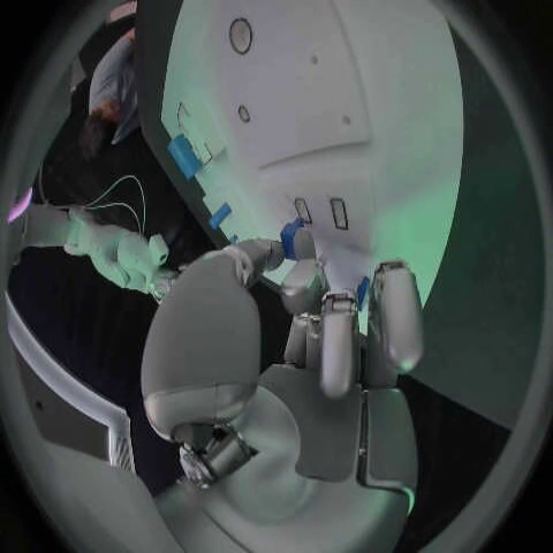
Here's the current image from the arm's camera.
For this image, is pixel x=404, y=242 less than 7 centimeters away from the camera?
Answer: nope
How much distance separates the camera from pixel x=219, y=186?
Answer: 22.7 centimeters
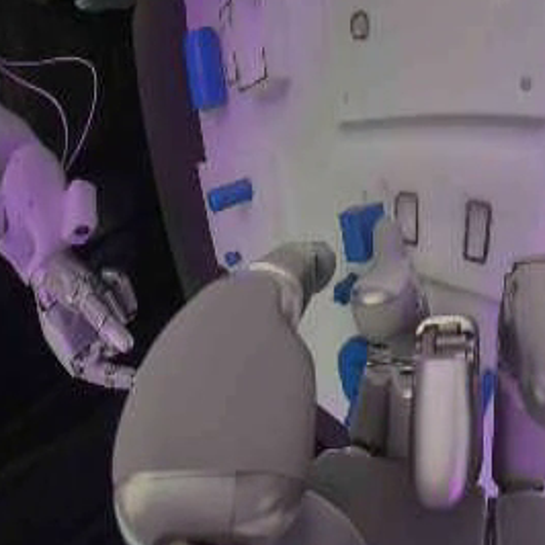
For this image, is pixel x=343, y=203 less than 40 centimeters away from the camera?
Answer: yep
How much distance separates the camera from pixel x=152, y=134?
Answer: 49.7 centimeters
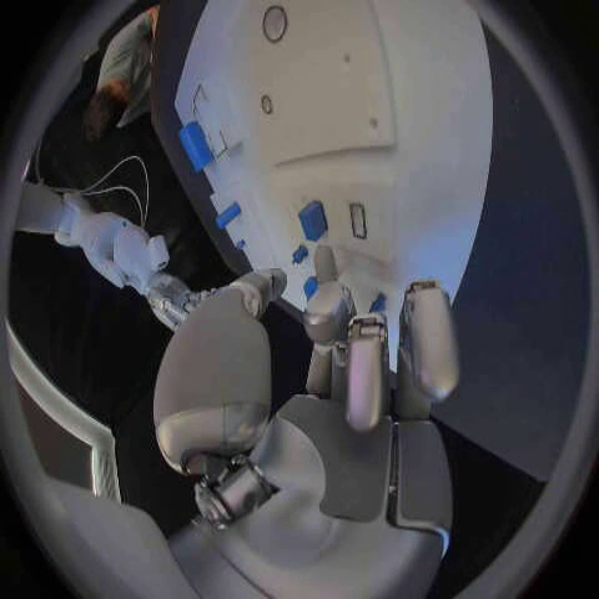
For this image, is pixel x=176, y=167 less than 86 centimeters away from the camera?
Answer: yep
How much distance separates the camera from pixel x=317, y=206?
Answer: 12.5 centimeters
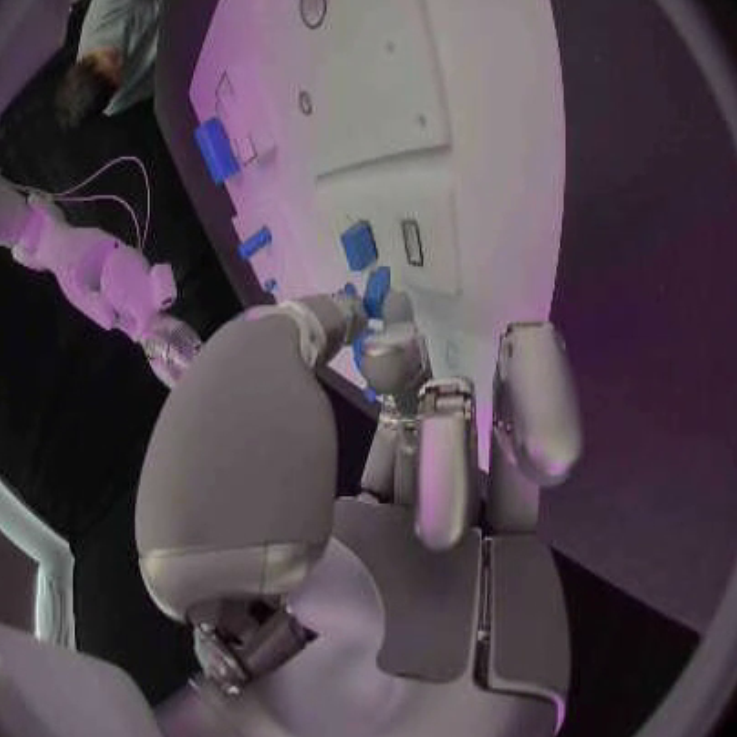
For this image, is pixel x=500, y=124 less than 3.6 centimeters away from the camera?
Answer: nope
How much distance separates the camera from pixel x=482, y=172?
Answer: 9.2 centimeters
